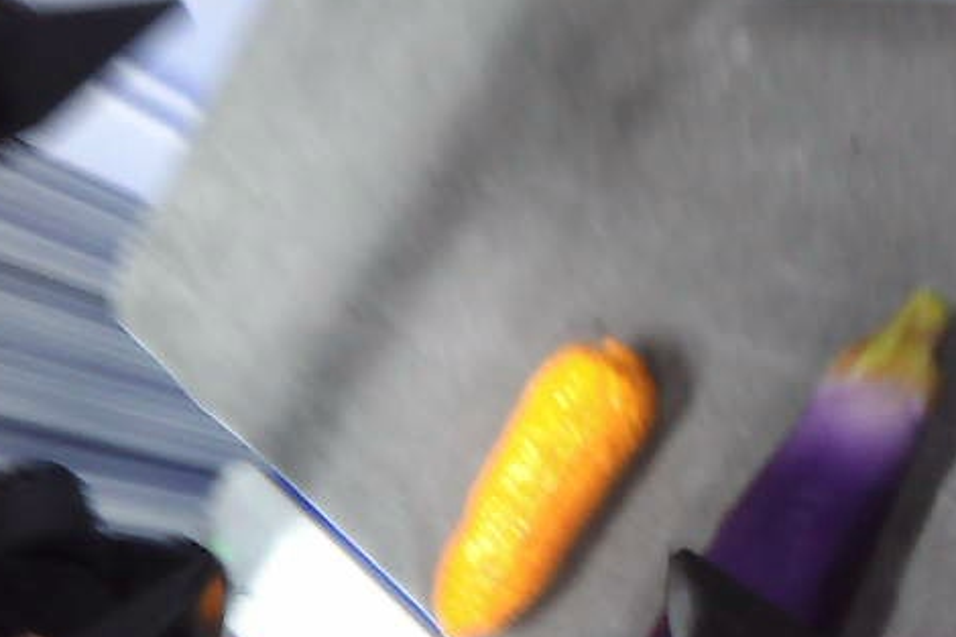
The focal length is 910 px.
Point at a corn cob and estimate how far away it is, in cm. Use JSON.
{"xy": [550, 481], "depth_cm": 34.9}
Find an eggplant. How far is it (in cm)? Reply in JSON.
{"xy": [804, 499], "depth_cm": 27.6}
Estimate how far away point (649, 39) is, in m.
0.438
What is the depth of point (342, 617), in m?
0.458
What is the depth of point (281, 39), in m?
0.705
